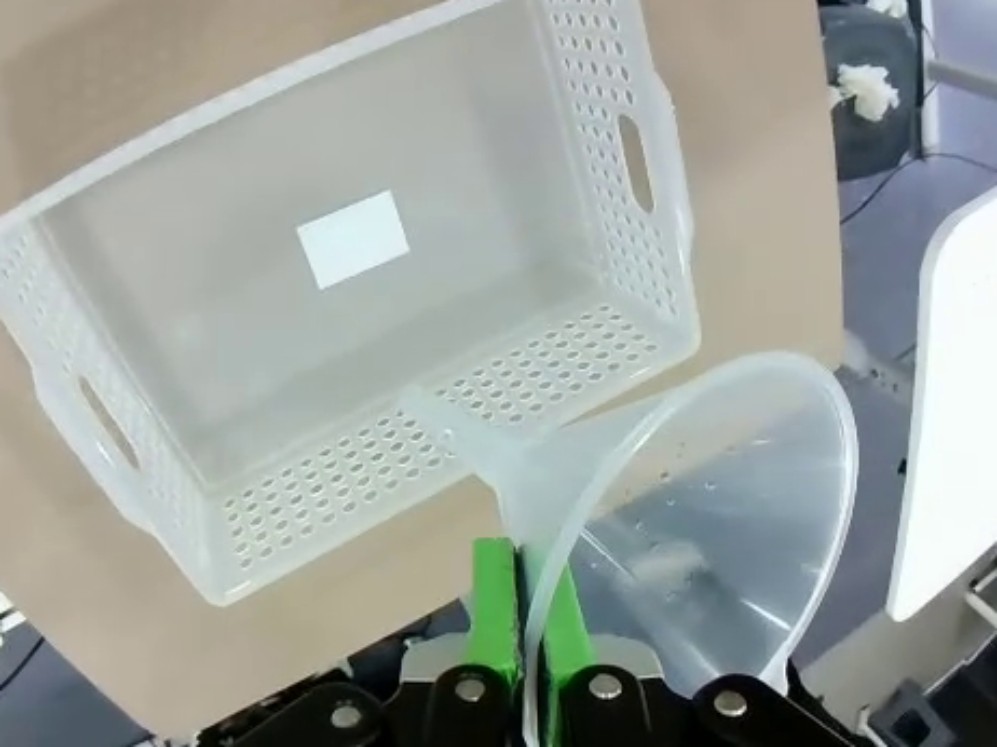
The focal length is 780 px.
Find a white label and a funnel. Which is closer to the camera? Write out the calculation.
White label: pixel (352, 240), depth ≈ 38.1 cm
Funnel: pixel (693, 506), depth ≈ 18.2 cm
Depths: 18.2 < 38.1
Closer to the camera: funnel
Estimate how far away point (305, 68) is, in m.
0.265
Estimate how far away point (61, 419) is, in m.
0.281
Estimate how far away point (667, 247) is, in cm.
38.0
